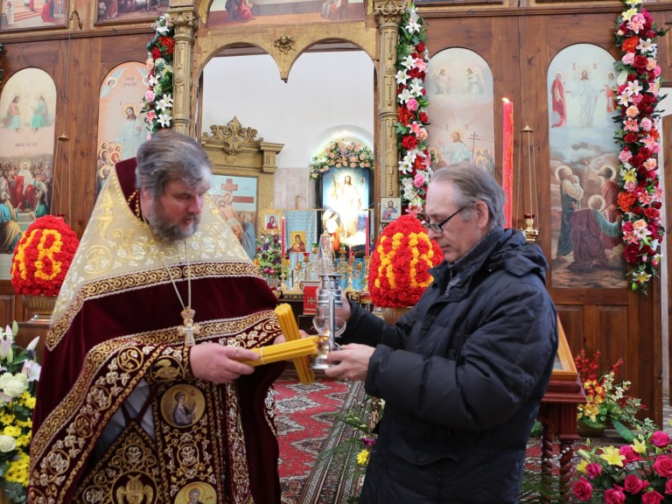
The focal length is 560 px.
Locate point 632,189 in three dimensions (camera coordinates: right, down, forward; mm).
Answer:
(3285, -698, 6496)

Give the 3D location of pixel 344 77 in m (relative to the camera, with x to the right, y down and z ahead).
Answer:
(0.21, -4.66, 15.03)

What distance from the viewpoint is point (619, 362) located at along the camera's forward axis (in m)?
6.01

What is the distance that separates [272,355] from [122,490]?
31.7 inches

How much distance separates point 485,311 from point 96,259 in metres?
1.37

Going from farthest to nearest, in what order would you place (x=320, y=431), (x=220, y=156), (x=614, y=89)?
(x=220, y=156), (x=614, y=89), (x=320, y=431)

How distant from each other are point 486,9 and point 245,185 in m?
7.83

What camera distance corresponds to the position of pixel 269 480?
2299 mm

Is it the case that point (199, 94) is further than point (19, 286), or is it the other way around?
point (199, 94)

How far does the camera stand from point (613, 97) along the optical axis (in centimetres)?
671

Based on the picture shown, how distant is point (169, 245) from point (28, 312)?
6.10m

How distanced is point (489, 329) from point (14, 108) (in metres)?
8.00

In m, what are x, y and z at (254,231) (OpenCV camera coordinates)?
(-1.97, -0.49, 13.35)

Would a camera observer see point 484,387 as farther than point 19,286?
No

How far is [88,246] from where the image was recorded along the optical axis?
6.73 ft

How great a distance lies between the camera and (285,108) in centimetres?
1472

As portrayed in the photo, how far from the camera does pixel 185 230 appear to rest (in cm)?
208

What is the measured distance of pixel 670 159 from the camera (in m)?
7.76

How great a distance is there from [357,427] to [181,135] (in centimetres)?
223

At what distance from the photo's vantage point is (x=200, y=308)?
7.05 feet

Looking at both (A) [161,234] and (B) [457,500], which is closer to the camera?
(B) [457,500]

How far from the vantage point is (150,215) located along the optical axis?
6.76ft

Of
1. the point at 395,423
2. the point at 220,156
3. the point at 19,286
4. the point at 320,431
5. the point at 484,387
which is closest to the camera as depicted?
the point at 484,387
